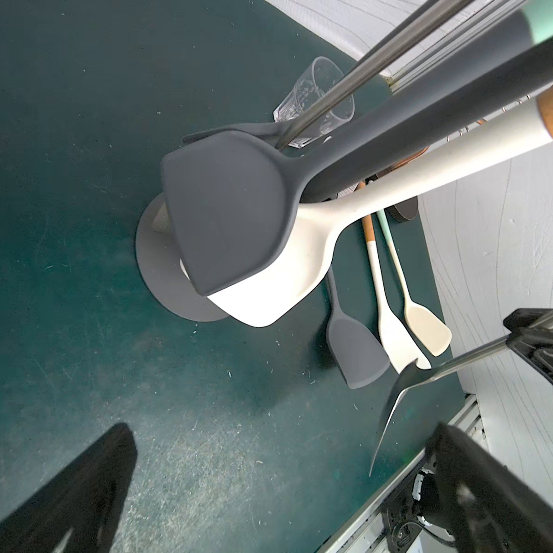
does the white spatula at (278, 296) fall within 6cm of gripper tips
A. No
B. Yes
A

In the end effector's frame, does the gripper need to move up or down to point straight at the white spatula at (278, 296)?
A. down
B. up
A

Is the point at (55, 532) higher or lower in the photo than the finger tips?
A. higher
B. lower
B

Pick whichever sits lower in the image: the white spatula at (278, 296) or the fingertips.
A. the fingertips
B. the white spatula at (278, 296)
A

